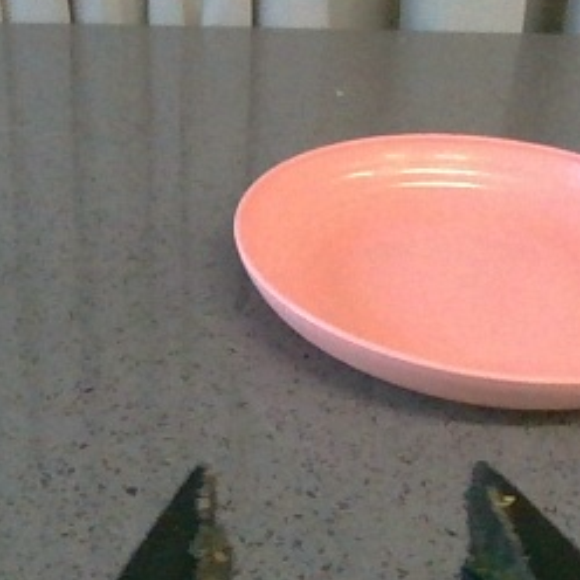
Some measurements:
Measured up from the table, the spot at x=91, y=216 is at zero centimetres.
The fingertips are twelve centimetres off the table.
